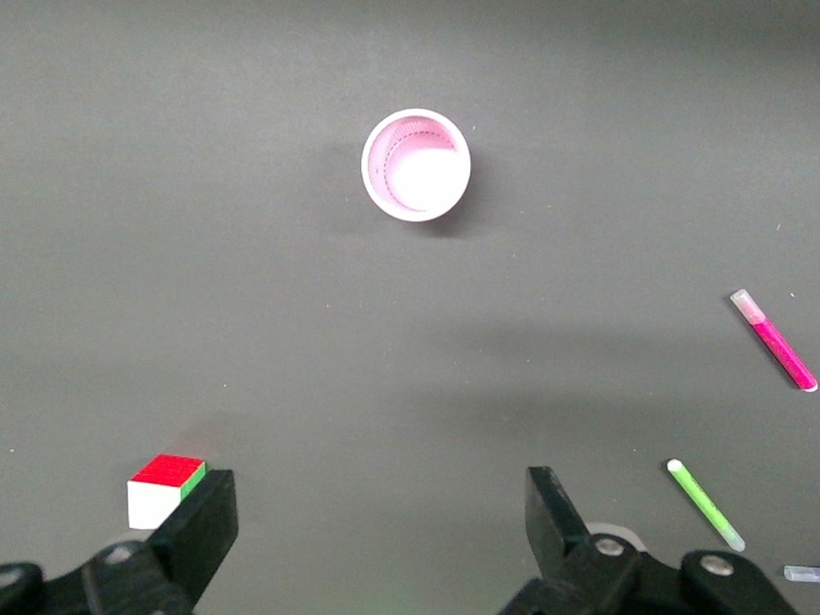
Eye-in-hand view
How far ahead, along the approach direction, is the pink cup located at x=417, y=154 from the gripper fingers? Answer: about 13.4 inches
Before grasping the pink cup located at x=417, y=154, should you move the gripper right? Return a boolean. Answer: true
In this wrist-cam shot, should you move up or down to point straight at the pink cup located at x=417, y=154? Answer: up
